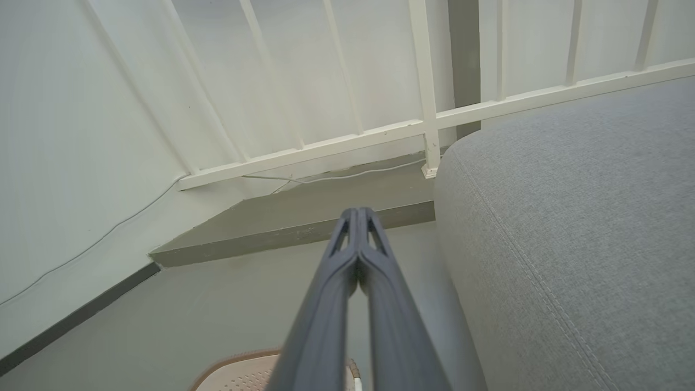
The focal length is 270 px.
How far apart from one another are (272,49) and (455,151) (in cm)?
75.7

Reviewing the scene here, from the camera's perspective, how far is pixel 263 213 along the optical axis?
94.5cm

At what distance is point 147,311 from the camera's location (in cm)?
78.7

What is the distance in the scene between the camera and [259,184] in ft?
3.56

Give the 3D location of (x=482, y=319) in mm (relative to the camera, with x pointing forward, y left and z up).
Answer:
(305, -156, -143)

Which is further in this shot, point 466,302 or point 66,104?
point 66,104

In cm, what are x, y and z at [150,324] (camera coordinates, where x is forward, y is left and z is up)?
(74.0, 55.9, -36.6)

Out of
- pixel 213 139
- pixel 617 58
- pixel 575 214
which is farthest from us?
pixel 213 139

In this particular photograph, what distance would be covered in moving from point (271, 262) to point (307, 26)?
2.519ft

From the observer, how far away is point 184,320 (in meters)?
0.72

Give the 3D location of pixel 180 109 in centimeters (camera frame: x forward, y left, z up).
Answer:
(85.6, 54.4, 28.2)

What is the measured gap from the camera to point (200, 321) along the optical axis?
70.3cm

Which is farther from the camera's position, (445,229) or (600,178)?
(445,229)

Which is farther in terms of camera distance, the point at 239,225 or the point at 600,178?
the point at 239,225

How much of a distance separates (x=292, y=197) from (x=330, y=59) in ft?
1.65

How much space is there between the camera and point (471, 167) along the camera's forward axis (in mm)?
386

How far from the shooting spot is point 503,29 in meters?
0.64

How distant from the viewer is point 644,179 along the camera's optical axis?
23.2cm

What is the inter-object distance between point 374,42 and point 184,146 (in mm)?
717

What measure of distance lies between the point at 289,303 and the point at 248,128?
695 mm

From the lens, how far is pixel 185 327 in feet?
2.29

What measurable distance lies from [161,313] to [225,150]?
56.8cm

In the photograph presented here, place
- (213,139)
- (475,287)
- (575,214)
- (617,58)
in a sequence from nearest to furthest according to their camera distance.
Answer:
(575,214), (475,287), (617,58), (213,139)
